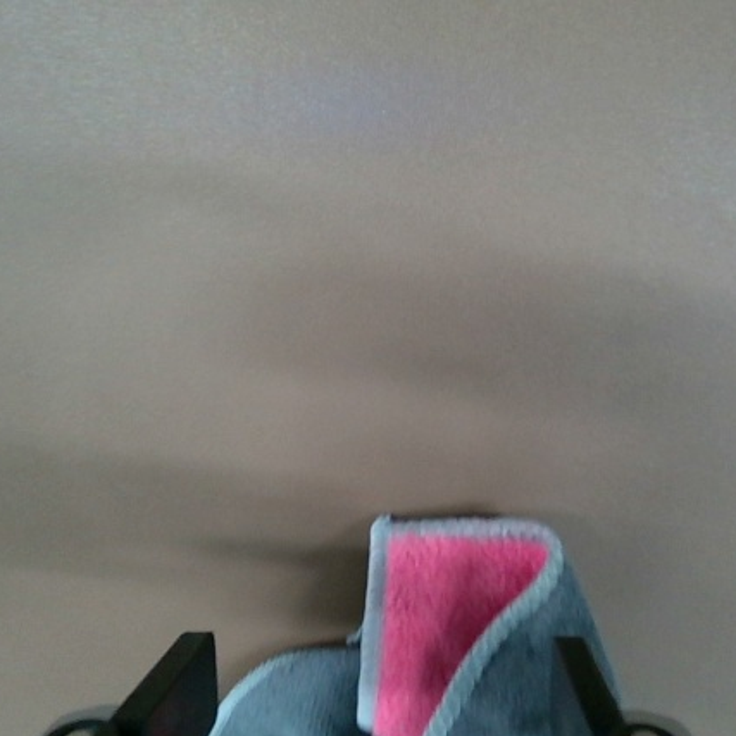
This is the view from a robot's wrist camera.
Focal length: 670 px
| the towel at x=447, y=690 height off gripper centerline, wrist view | down 17 millimeters |
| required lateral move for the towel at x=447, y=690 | right |
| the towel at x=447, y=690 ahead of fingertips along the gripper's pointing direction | 17 millimeters |
